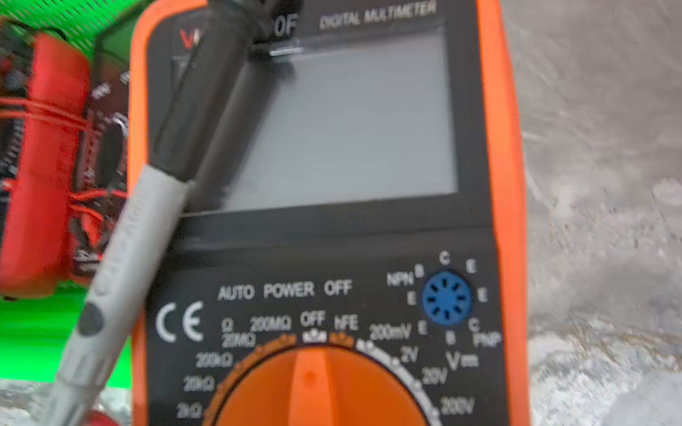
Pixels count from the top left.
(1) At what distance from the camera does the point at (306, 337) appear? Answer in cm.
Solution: 8 centimeters
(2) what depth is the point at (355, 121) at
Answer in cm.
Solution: 9 centimeters
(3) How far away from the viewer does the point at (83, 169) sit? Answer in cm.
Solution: 30 centimeters
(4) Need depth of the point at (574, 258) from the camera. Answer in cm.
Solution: 21 centimeters
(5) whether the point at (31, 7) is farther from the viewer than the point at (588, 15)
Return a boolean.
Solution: true
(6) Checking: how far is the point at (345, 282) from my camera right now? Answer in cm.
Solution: 8 centimeters
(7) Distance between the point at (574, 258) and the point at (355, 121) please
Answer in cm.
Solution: 18 centimeters
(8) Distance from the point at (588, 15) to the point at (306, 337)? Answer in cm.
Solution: 25 centimeters
